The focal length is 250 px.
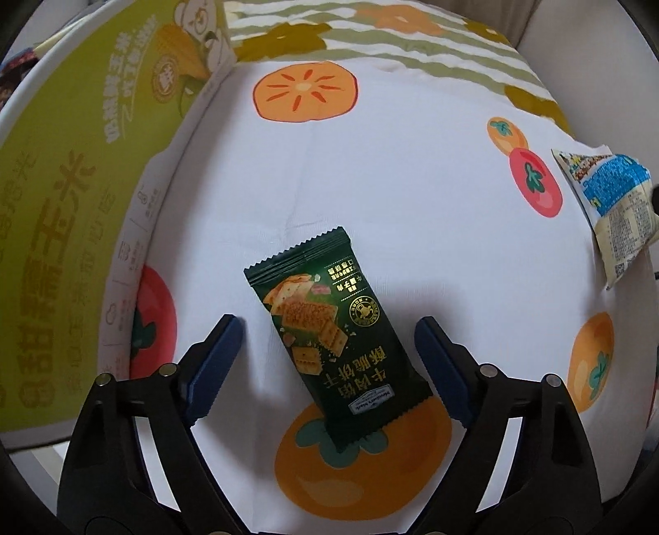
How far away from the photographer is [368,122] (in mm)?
141

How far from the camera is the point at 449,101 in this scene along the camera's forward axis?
152 mm

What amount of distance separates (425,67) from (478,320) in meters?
0.571

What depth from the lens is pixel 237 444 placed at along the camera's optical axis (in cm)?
9.0

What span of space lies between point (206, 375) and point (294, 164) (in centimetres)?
11.0

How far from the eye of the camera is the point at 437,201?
12.5 centimetres

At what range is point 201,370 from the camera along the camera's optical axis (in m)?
0.070

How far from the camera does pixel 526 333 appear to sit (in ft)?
0.342

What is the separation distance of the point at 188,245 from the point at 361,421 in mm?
118

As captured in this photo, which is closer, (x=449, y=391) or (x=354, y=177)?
(x=449, y=391)

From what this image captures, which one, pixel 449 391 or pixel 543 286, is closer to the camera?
pixel 449 391

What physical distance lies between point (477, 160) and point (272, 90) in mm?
148

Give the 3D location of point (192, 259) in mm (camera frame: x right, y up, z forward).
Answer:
(-70, -2, 115)

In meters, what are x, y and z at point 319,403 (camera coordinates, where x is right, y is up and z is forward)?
(-0.005, -0.063, 0.095)

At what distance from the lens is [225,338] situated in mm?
90

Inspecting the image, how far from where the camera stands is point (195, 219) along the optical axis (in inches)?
4.77

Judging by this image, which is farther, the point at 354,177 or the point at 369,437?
the point at 354,177

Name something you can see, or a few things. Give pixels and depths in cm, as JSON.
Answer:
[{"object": "white fruit-print cloth", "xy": [371, 185], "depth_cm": 12.7}, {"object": "dark green cracker packet", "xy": [330, 338], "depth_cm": 10.1}]
